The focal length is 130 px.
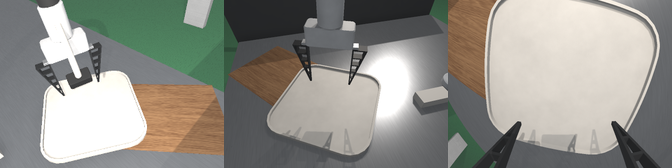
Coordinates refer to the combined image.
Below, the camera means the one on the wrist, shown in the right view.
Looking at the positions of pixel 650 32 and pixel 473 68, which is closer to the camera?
pixel 650 32

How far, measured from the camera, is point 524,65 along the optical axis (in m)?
0.212

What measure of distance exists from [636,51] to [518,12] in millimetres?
211

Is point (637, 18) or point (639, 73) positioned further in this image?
point (639, 73)

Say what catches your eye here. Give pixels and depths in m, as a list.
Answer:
- tray (567, 70): 0.208 m

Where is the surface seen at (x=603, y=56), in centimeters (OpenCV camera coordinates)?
(7.0, -4.5, 19.4)

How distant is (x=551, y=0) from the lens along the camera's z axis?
6.68 inches

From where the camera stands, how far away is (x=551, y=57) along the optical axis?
203mm

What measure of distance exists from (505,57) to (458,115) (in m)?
0.265

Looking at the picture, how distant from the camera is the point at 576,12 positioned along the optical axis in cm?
17.4

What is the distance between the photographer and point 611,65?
19.7 centimetres

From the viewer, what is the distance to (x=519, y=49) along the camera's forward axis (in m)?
0.203

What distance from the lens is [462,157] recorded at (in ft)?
5.130

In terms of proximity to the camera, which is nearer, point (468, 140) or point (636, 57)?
point (636, 57)

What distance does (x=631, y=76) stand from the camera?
19.9cm

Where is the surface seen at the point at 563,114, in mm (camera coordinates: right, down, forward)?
(7, 60, 239)

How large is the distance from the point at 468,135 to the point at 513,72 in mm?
1691

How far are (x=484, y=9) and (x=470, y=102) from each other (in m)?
0.222
